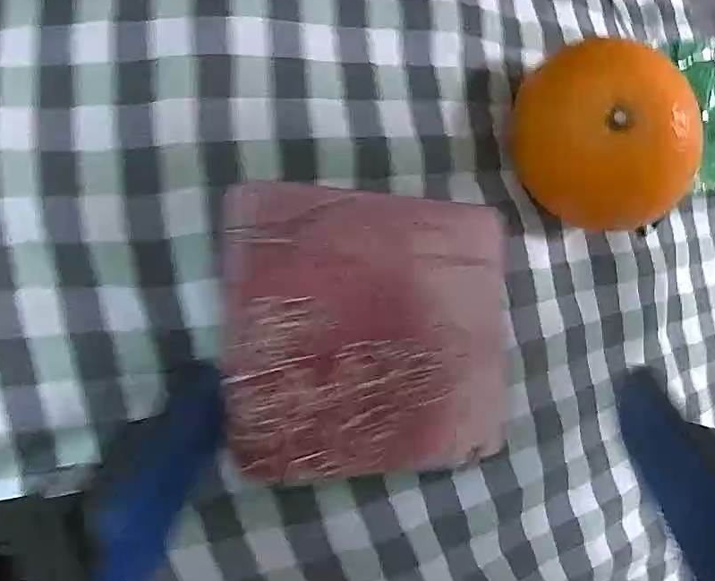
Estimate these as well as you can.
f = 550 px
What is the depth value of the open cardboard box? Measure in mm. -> Not in frame
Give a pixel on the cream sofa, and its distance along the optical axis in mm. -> Not in the image
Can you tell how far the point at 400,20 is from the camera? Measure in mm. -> 170
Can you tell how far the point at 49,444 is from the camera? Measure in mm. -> 124
